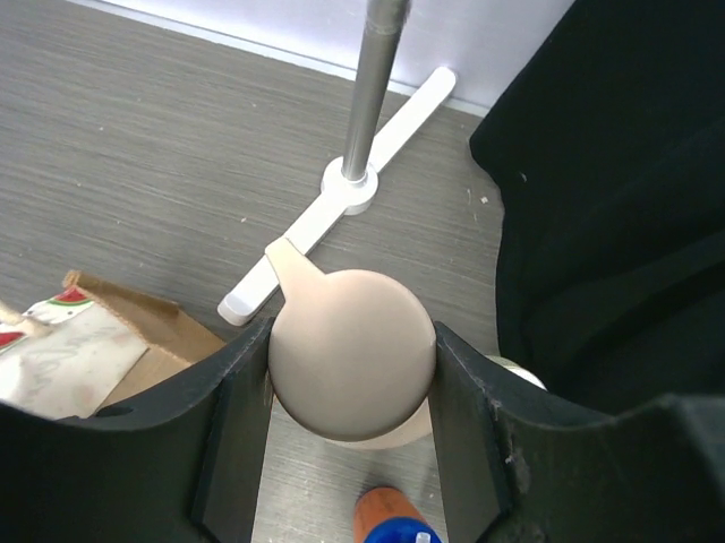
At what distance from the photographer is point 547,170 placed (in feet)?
1.24

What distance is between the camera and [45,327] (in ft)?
1.00

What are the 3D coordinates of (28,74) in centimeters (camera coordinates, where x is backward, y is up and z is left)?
(-51.0, 23.5, 37.9)

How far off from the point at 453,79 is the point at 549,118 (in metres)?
0.17

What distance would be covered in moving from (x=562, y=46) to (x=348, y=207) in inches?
9.09

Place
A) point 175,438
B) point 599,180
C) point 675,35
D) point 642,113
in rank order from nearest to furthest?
point 175,438 < point 675,35 < point 642,113 < point 599,180

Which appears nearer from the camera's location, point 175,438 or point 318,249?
point 175,438

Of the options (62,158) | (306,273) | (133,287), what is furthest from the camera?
(62,158)

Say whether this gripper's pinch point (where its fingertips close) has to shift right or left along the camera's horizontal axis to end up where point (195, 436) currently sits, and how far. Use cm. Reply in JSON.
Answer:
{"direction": "left", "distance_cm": 2.6}

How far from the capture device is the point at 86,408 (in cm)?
40.0

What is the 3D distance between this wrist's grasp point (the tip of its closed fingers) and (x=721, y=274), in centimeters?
20.1

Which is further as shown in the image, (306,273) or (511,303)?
(511,303)

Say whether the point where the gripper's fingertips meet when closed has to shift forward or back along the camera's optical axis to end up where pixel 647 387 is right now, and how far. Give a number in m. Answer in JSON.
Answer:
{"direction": "forward", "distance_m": 0.121}

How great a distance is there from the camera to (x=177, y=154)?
0.49m

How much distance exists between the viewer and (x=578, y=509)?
0.171ft

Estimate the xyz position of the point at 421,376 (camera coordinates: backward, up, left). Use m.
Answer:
(-0.122, -0.027, -0.018)

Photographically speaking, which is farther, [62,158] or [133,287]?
[62,158]

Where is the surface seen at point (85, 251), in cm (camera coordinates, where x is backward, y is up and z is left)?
(-45.2, 2.6, 27.7)

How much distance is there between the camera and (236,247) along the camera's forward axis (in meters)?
0.46

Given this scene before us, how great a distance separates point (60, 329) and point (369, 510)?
26.4 cm

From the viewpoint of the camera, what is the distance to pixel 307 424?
121mm

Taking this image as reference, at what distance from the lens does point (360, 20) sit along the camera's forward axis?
472 mm

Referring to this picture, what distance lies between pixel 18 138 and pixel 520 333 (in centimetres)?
57.4

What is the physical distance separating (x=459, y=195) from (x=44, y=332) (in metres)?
0.40

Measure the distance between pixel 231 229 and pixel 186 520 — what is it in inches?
16.29

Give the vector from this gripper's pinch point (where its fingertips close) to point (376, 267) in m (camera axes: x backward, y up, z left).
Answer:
(-0.309, 0.027, -0.023)

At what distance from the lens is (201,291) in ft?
1.46
